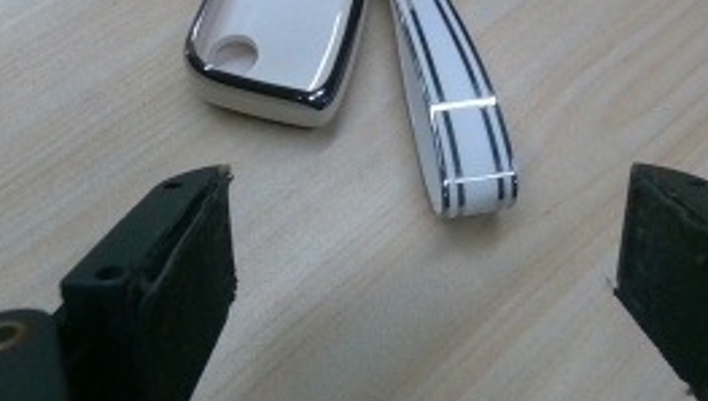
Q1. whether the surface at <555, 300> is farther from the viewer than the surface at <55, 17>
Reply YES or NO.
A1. NO

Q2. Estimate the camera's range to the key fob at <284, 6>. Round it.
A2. 15 centimeters

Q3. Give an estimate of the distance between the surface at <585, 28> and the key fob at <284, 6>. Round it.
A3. 9 centimeters

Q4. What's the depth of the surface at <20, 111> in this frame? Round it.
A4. 15 centimeters

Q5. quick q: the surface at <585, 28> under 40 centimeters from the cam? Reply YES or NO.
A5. YES

